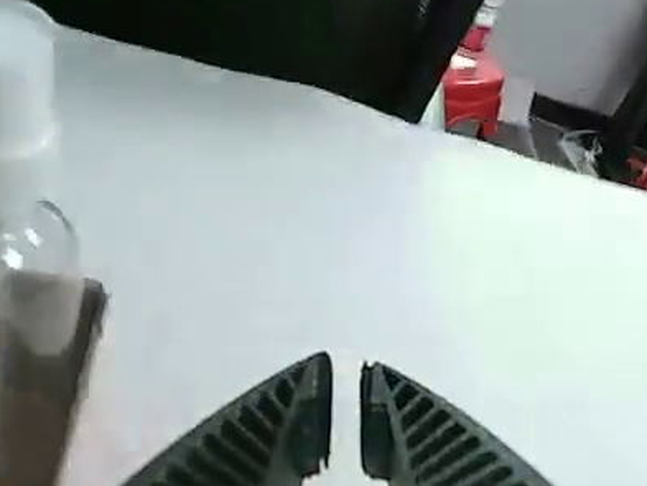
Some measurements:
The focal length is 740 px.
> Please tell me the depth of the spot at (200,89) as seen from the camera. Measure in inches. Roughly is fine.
Around 19 inches
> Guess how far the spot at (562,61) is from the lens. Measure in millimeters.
Around 2078 millimeters
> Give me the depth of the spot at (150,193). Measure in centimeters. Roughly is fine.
Around 39 centimeters
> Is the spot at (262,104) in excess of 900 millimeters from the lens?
No
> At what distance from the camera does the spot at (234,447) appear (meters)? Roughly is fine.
Around 0.11 meters
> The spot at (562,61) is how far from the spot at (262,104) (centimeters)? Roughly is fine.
Around 180 centimeters
